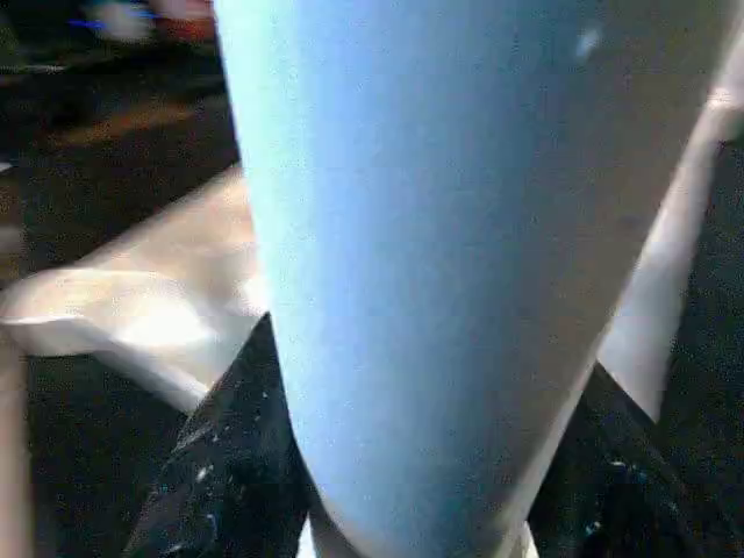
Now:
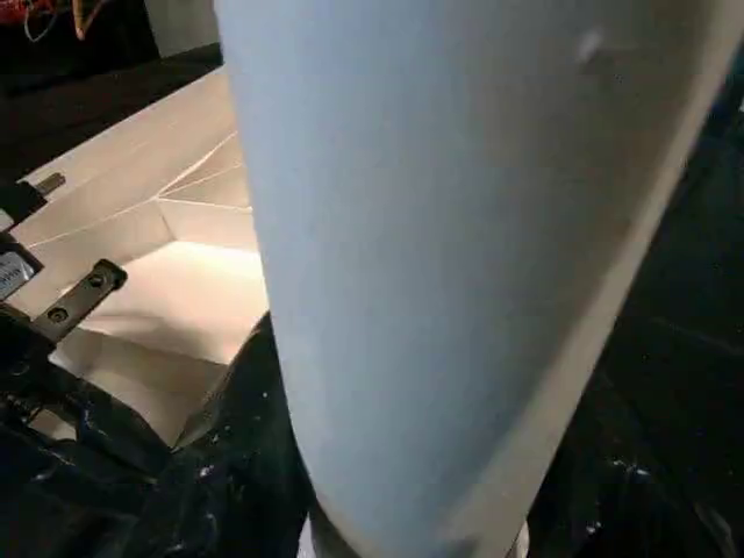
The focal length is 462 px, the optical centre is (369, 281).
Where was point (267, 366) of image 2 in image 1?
on the gripper
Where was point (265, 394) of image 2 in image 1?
on the gripper
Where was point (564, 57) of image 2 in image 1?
on the gripper
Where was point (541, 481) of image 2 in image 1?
on the gripper
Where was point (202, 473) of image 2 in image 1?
on the gripper
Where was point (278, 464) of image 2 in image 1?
on the gripper
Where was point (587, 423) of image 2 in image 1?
on the gripper
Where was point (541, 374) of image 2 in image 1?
on the gripper
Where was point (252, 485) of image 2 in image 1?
on the gripper
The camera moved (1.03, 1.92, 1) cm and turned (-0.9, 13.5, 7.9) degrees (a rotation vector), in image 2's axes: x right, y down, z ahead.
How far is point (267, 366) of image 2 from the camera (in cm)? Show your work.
Match in image 1: it moves with the camera, so can't triangulate
Estimated depth ≈ 7.8 cm
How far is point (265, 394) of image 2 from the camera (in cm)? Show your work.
Match in image 1: it moves with the camera, so can't triangulate
Estimated depth ≈ 7.3 cm
